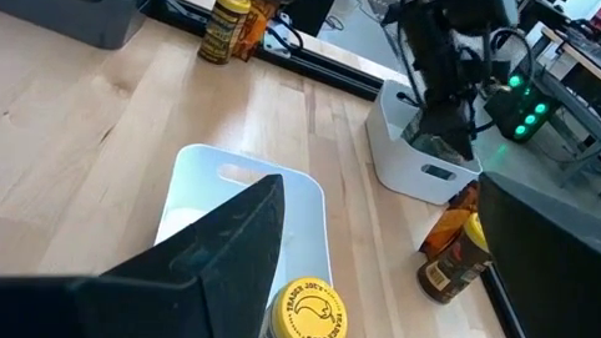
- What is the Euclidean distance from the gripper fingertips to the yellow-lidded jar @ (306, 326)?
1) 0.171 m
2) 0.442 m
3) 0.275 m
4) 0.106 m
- 1) 0.171 m
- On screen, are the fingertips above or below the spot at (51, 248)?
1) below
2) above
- 2) above
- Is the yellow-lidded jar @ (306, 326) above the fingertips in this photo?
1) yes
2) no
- 2) no
